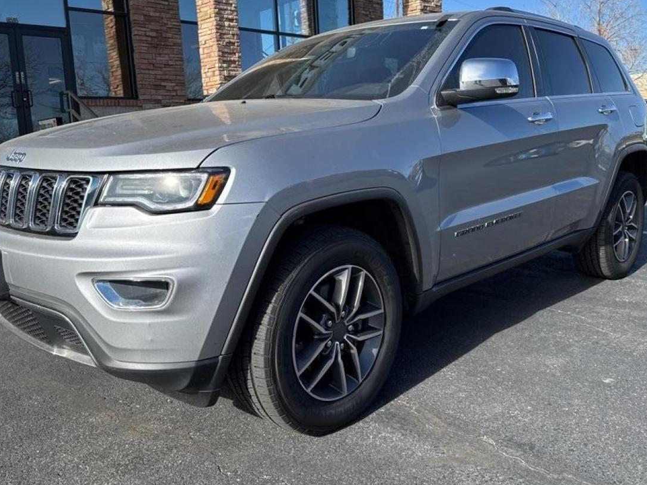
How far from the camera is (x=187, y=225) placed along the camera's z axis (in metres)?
2.05

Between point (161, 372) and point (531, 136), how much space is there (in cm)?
248

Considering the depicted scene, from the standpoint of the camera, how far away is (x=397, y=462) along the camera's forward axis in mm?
2397

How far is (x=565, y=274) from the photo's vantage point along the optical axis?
5.06m

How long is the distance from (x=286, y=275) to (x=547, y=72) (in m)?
2.60

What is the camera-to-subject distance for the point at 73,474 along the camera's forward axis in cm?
235

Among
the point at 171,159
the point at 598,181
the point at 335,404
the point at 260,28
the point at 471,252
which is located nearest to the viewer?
the point at 171,159

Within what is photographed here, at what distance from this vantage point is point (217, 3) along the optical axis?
936cm

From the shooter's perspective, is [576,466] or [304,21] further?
[304,21]

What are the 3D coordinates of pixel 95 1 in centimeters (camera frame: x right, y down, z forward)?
(-418, -442, 1084)

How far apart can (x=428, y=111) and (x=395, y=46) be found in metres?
0.61

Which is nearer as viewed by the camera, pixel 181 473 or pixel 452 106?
pixel 181 473

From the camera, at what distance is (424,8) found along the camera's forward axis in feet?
40.6

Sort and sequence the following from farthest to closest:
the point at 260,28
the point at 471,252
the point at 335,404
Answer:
the point at 260,28 > the point at 471,252 > the point at 335,404

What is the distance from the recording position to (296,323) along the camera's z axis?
237cm

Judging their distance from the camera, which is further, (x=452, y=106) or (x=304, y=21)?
(x=304, y=21)

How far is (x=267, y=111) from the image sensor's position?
108 inches

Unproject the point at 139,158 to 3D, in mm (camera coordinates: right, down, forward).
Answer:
(-655, -300, 2129)

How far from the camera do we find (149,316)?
208 centimetres

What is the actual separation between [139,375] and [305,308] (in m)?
0.72

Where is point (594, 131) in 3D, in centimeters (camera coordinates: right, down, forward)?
(187, -76, 417)

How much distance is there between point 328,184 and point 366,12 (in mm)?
13752

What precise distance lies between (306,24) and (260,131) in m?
12.8
